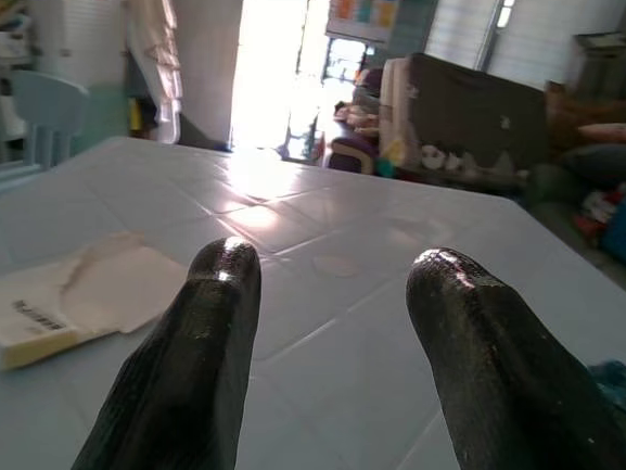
please estimate depth for point 380,194
Tell me briefly. Judging by eye, point 380,194 is 0.786 m from the camera.
Compute the depth of point 283,172 in camera coordinates. Tell me briefly. The depth at point 283,172 is 0.793 m.
In terms of distance to the camera, which is greater: point 349,243 or point 539,334? Answer in a sentence. Of point 349,243 and point 539,334, the one farther from the camera is point 349,243.
How far away from the viewer does point 113,252 sit? Tell me briefly. The distance between the lens and point 113,252 is 0.420 m.
